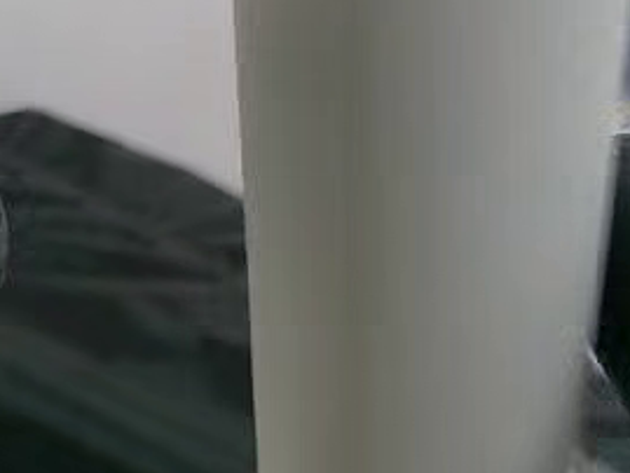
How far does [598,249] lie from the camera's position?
0.08 meters

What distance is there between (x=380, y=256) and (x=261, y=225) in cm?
1.0

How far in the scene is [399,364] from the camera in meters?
0.07

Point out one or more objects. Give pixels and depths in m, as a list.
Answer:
- leg (429, 141): 0.068 m

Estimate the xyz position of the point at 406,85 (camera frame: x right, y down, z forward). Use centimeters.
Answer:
(0.6, -1.0, 6.6)

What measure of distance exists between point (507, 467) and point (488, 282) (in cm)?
1.8

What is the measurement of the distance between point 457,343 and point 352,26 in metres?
0.03

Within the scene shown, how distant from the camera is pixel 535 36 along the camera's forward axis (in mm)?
66

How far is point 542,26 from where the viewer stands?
2.61 inches

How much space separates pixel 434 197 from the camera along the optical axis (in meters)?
0.07

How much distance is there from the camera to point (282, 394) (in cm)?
8.1

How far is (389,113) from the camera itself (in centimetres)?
6.7

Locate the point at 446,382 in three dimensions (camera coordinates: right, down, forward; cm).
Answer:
(1.0, 1.1, 7.6)

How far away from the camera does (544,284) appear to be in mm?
76
